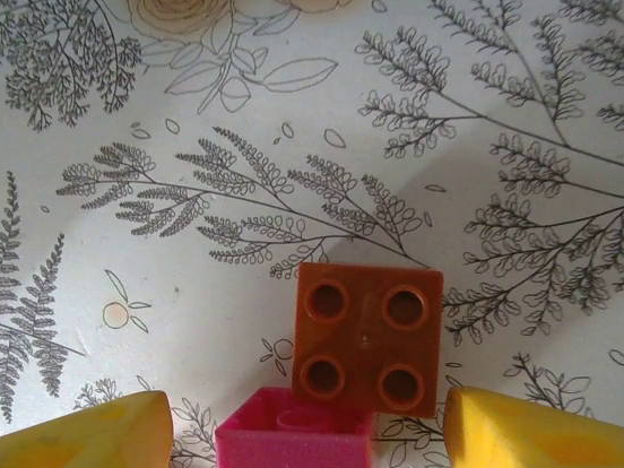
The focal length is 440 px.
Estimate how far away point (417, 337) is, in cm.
9.1
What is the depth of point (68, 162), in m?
0.135
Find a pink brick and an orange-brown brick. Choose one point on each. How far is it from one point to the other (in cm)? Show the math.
Pink brick: pixel (297, 455), depth ≈ 8.5 cm
Orange-brown brick: pixel (369, 337), depth ≈ 9.3 cm
Offset across the image ≈ 2.6 cm
Depth offset = 9.3 - 8.5 = 0.8 cm
Straight-line distance = sqrt(offset across the image^2 + depth offset^2) = sqrt(2.6^2 + 0.8^2) = 2.7 cm
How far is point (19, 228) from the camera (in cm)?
13.8
